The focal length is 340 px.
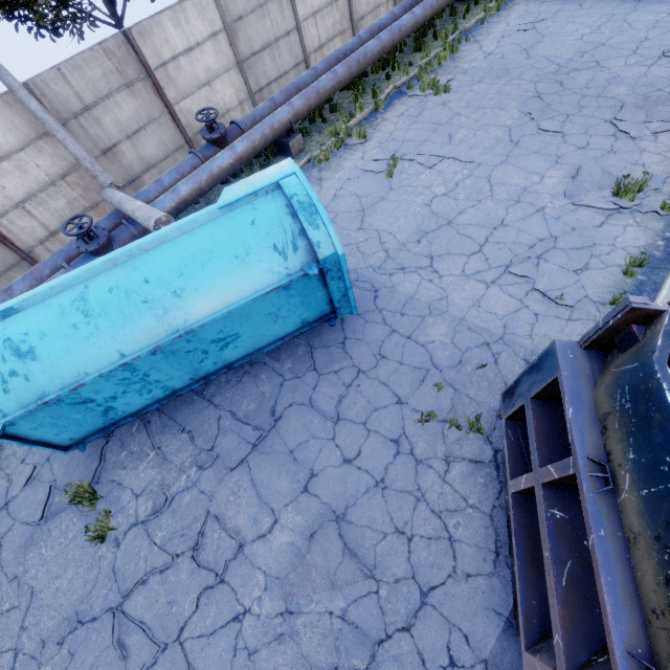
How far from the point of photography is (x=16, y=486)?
20.5 ft

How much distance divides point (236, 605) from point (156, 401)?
10.8 feet

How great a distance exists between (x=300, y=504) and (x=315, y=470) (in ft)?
1.68

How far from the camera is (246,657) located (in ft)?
13.7

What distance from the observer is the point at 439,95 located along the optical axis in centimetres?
1080

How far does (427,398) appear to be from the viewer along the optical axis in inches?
215

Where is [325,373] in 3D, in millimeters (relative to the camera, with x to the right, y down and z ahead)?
(-183, 702, 6156)

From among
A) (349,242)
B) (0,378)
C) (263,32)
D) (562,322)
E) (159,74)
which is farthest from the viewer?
(263,32)

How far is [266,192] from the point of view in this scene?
4844mm

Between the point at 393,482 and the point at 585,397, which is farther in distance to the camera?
the point at 393,482

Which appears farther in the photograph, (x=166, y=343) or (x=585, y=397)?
(x=166, y=343)

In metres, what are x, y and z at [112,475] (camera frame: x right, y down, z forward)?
(-3.95, 2.50, 5.95)

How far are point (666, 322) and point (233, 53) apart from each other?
43.9 feet

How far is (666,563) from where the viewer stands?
2.03 m

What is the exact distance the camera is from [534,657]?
288 cm

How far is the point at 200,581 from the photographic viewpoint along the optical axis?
4.68 meters

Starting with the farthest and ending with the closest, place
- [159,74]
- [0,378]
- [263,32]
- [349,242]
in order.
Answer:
1. [263,32]
2. [159,74]
3. [349,242]
4. [0,378]

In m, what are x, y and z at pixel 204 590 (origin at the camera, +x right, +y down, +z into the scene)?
(-1.82, 3.58, 4.68)

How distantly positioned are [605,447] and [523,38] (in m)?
15.1

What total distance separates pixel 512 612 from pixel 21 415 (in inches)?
263

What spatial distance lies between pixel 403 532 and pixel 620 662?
8.99 feet

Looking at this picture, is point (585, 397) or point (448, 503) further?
point (448, 503)

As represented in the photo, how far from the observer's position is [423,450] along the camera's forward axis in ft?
16.5
